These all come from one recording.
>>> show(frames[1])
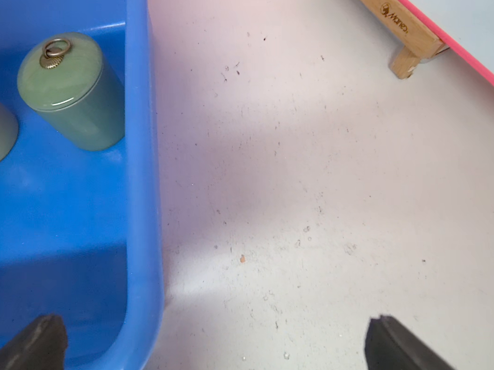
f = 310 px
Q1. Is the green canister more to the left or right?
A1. left

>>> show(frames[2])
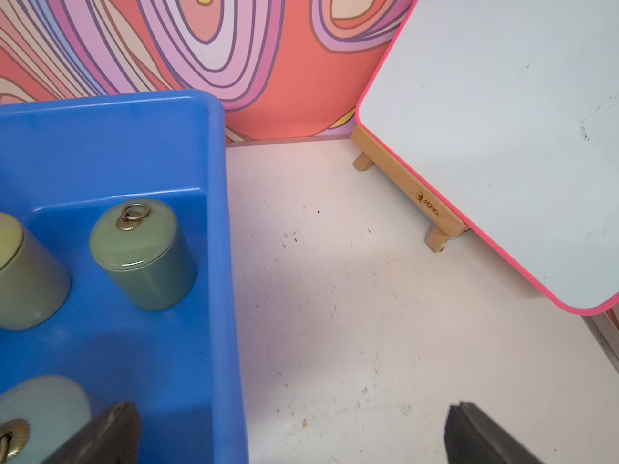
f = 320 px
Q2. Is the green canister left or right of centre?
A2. left

